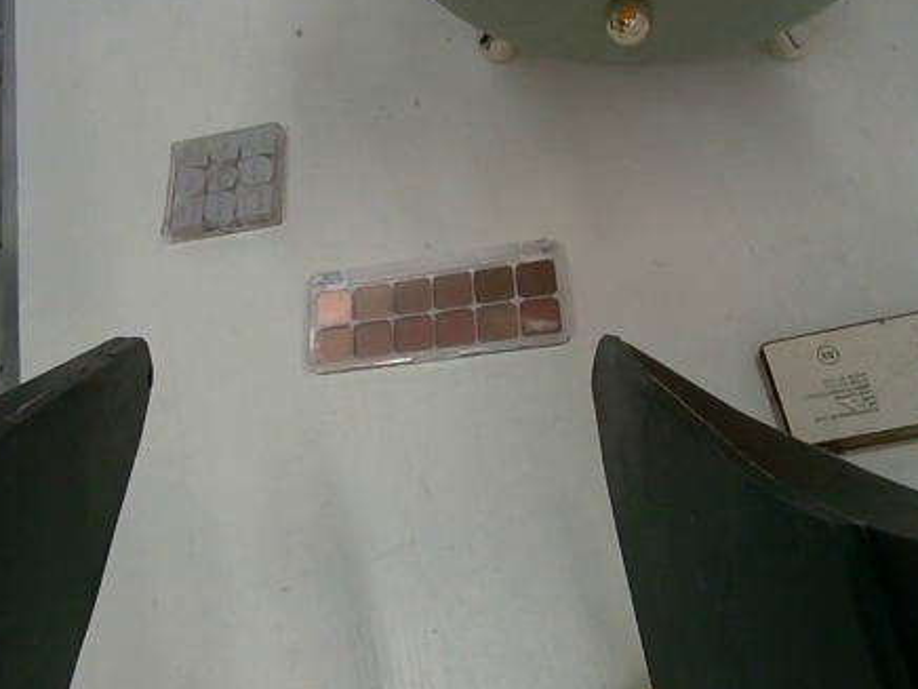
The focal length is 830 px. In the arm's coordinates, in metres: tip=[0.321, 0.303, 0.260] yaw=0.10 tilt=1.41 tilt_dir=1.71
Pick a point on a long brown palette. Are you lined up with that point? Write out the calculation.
Long brown palette: pixel (441, 304)
Where the gripper would land if lowered straight down: (522, 580)
Error right in the image ≈ -0.031 m
Error up in the image ≈ 0.132 m
Image right, in the arm's axes = (cos(yaw), sin(yaw)) = (cos(0.10), sin(0.10)) = (0.995, 0.100)
Image up, in the arm's axes = (-sin(yaw), cos(yaw)) = (-0.100, 0.995)
Move = error right · image right + error up · image up = -0.031 · (0.995, 0.100) + 0.132 · (-0.100, 0.995) = (-0.044, 0.128) m
New position = tip + move = (0.321, 0.303) + (-0.044, 0.128) = (0.277, 0.431) m
Distance to move = √((-0.044)² + 0.128²) = 0.135 m
Lined up (within 0.02 m)? 0.135 ≥ 0.02, so no
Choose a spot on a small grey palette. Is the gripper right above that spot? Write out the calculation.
Small grey palette: pixel (226, 184)
Where the gripper would land if lowered straight down: (522, 580)
Error right in the image ≈ -0.155 m
Error up in the image ≈ 0.221 m
Image right, in the arm's axes = (cos(yaw), sin(yaw)) = (cos(0.10), sin(0.10)) = (0.995, 0.100)
Image up, in the arm's axes = (-sin(yaw), cos(yaw)) = (-0.100, 0.995)
Move = error right · image right + error up · image up = -0.155 · (0.995, 0.100) + 0.221 · (-0.100, 0.995) = (-0.176, 0.204) m
New position = tip + move = (0.321, 0.303) + (-0.176, 0.204) = (0.145, 0.507) m
Distance to move = √((-0.176)² + 0.204²) = 0.269 m
Lined up (within 0.02 m)? 0.269 ≥ 0.02, so no
